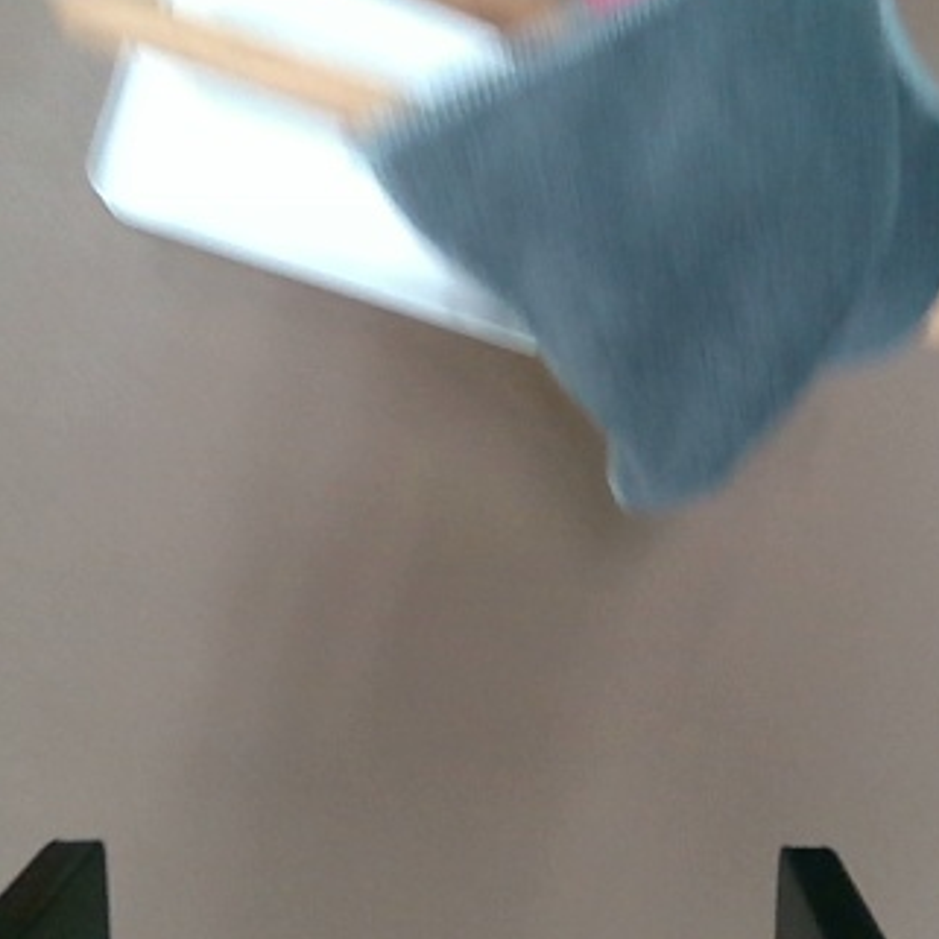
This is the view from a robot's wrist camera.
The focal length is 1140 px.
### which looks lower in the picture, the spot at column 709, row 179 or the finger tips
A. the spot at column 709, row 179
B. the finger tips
B

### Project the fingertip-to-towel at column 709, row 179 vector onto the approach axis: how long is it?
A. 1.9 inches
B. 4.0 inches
B

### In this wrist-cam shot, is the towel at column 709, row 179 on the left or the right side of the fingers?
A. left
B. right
B

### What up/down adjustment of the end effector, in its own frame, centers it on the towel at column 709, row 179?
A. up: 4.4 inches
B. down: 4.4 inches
A

